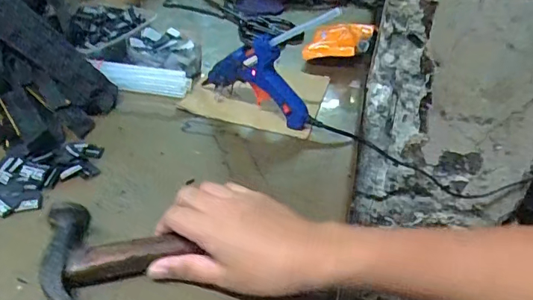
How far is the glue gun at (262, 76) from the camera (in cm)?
54.9
